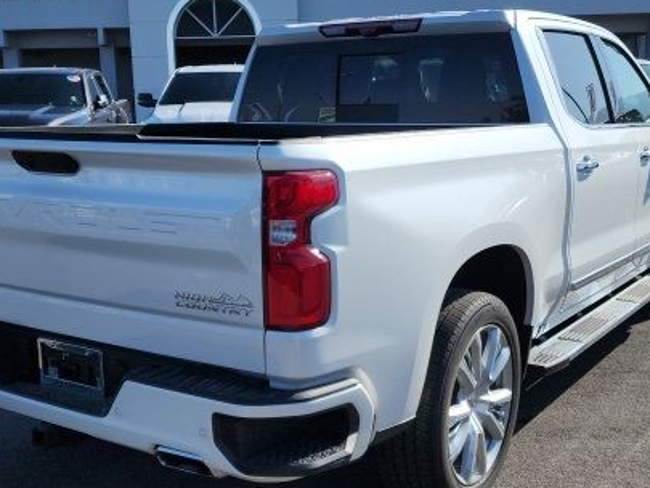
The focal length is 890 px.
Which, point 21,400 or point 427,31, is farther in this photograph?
point 427,31

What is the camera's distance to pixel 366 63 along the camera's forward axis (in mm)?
4815

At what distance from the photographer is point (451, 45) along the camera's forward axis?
4.54 metres

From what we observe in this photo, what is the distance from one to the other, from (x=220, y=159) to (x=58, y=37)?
3167 centimetres

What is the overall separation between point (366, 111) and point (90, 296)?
2.22 metres

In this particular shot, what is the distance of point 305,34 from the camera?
16.2ft

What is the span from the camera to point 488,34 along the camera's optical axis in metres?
4.44

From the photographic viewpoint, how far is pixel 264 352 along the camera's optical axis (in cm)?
268

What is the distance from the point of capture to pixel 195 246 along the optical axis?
2.75 m

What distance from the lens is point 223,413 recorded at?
266cm

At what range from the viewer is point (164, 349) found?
291 cm

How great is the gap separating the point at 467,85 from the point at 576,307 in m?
1.27

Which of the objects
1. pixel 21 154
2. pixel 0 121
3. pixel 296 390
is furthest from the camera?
pixel 0 121

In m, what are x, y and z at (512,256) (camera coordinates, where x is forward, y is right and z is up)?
(3.82, 0.80, -0.05)

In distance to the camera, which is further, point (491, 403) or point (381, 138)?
point (491, 403)

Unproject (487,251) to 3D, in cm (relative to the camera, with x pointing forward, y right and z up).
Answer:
(363, 65, -3)

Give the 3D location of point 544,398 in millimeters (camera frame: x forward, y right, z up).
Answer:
(4871, 1195, -843)

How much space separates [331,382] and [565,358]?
5.72 feet

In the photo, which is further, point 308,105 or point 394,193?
point 308,105

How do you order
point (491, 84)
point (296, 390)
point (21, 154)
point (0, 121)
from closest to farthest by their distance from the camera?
point (296, 390), point (21, 154), point (491, 84), point (0, 121)

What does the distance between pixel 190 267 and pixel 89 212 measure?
46 cm

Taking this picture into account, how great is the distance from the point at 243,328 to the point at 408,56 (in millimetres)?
2399

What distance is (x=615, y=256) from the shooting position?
4.97m
